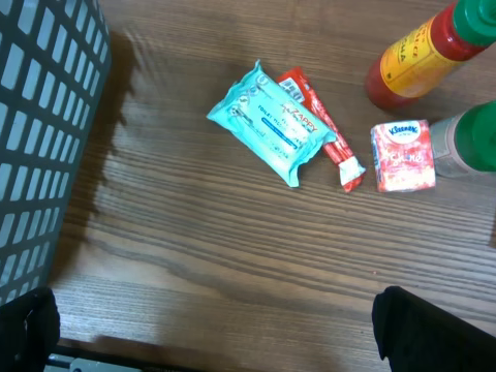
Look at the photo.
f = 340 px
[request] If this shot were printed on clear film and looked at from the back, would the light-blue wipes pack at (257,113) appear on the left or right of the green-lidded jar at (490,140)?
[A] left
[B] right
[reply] [B] right
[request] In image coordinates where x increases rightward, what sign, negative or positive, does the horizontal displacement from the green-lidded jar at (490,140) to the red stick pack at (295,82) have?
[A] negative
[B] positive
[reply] [A] negative
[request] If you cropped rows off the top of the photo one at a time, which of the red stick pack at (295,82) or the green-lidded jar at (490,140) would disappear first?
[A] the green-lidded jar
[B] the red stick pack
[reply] [B] the red stick pack
